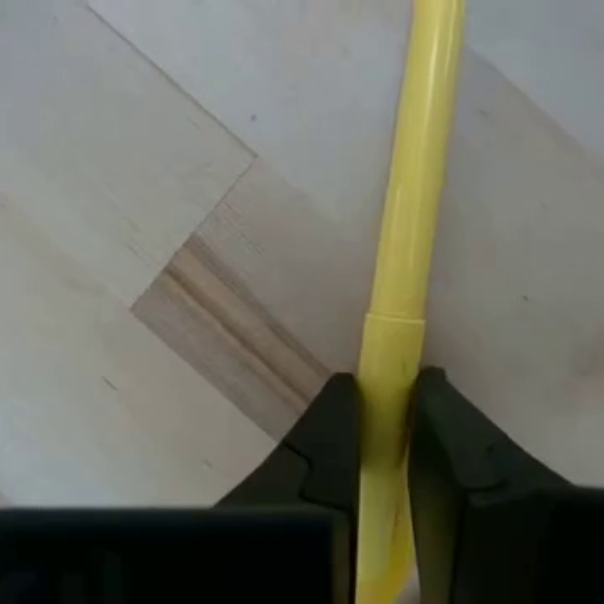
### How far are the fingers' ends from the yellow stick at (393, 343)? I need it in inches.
0.6

